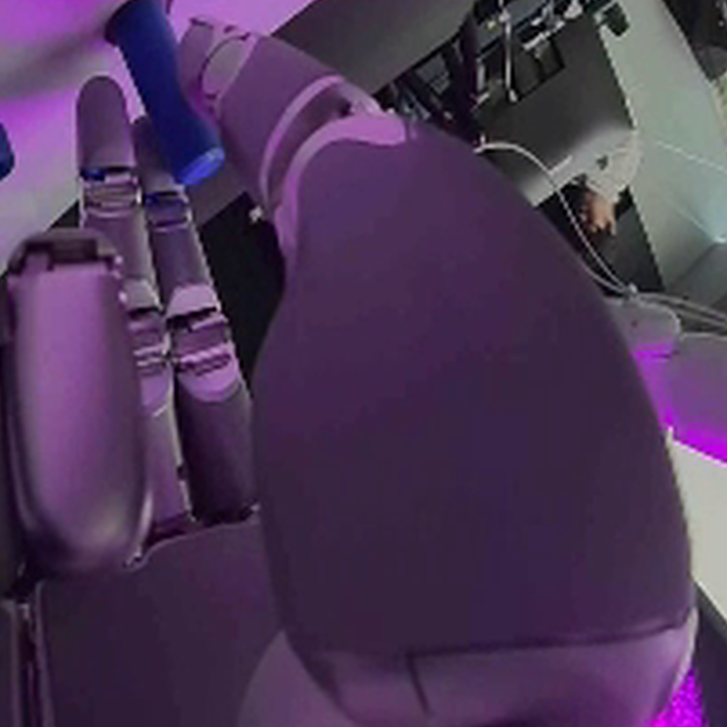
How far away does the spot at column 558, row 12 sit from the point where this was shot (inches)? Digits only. 50.1
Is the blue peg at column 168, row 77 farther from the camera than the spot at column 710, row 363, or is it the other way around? spot at column 710, row 363
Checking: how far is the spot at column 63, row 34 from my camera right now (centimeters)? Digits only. 9.4
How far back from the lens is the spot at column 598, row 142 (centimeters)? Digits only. 135.7
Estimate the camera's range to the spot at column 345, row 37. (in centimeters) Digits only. 29.4
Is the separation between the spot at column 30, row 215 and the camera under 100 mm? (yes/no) no
